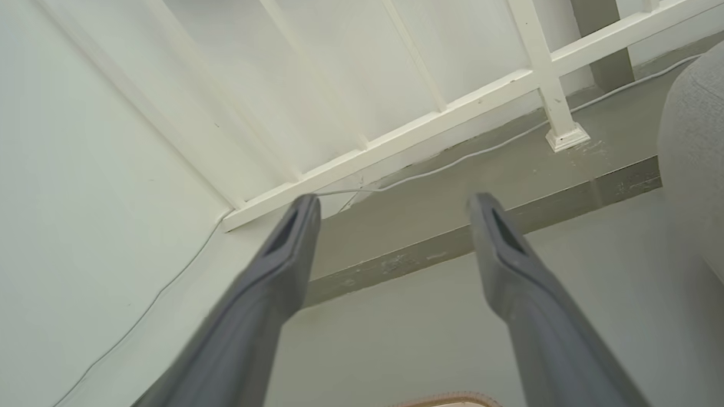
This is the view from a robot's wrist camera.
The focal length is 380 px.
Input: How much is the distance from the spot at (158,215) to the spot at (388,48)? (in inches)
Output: Somewhere around 27.6 in.
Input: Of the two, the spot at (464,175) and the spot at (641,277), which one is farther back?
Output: The spot at (464,175) is more distant.
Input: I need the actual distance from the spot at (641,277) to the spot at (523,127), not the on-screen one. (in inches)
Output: roughly 17.9 in
